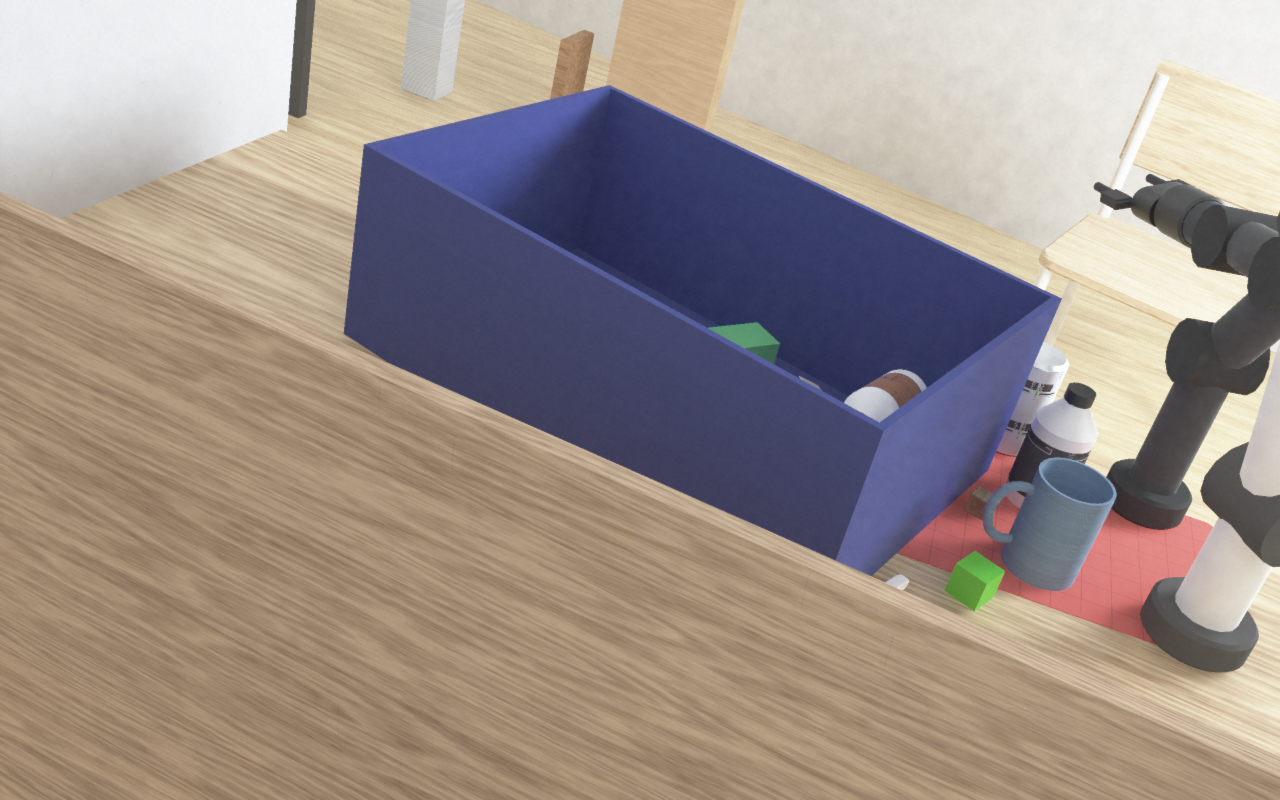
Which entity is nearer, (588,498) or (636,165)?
(588,498)

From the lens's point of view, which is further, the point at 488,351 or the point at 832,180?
the point at 832,180

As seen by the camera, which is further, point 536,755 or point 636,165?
point 636,165

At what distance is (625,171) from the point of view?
64.31 inches

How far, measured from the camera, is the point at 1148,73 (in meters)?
3.877

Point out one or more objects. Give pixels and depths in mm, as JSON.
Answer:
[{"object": "cube", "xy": [977, 502], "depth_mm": 1387}, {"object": "block", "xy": [974, 581], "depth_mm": 1251}]

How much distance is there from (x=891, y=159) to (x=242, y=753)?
3.576 meters

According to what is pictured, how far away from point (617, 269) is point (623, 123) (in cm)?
18.7

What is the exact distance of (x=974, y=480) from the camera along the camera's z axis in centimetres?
144.5

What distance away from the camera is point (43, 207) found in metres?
1.485

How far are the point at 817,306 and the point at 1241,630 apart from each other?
1.831 ft

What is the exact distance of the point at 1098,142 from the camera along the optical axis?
13.203ft

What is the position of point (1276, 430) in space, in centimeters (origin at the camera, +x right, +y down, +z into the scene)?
(54.2, 2.6, 113.8)

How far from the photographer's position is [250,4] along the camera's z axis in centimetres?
167.7

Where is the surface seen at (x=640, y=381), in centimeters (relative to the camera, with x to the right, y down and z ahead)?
(0.0, -1.7, 120.4)

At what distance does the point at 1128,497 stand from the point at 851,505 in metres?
0.483

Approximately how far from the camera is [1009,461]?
1.504m

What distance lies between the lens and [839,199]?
147.0 centimetres
